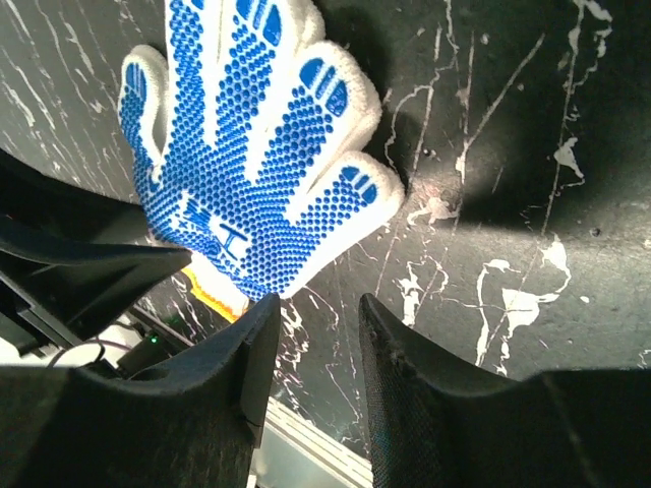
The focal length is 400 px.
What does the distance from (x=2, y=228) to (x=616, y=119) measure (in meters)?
0.222

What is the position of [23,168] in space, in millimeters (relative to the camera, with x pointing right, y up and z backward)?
(-162, 43, -211)

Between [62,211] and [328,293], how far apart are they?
0.159m

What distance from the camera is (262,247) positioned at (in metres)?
0.210

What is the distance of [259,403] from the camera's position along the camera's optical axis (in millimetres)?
106

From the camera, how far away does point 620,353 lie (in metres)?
0.134

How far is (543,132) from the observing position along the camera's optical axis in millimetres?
108

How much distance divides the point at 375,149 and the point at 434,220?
3.4 centimetres

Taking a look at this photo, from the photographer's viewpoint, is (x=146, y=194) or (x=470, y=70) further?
(x=146, y=194)

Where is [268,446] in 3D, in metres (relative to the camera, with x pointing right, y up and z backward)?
(-0.082, -0.281, -0.560)

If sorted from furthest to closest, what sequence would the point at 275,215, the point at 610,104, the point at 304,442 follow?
the point at 304,442
the point at 275,215
the point at 610,104

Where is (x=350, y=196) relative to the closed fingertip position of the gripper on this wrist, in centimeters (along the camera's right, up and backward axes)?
(1.2, 3.9, -0.3)

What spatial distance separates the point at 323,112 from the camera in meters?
0.135

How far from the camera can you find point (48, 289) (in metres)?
0.203

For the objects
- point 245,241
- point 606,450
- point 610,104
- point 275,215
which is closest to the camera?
point 606,450

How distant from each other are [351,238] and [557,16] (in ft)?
0.336

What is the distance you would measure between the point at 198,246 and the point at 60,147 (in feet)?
0.772

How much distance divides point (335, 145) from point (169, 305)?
37.9 centimetres

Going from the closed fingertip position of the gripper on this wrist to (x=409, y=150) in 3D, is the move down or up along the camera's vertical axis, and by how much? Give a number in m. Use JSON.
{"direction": "up", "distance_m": 0.053}

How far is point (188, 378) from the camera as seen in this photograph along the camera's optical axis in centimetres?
6.8

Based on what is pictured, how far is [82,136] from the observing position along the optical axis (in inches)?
12.52

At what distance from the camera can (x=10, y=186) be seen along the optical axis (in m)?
0.202

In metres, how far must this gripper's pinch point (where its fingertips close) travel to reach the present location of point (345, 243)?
0.036

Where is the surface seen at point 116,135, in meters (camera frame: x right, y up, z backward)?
(-0.147, 0.079, -0.278)

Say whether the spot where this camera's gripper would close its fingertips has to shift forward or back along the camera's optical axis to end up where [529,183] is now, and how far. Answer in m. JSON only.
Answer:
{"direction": "back", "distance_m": 0.030}

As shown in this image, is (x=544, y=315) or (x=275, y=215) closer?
(x=544, y=315)
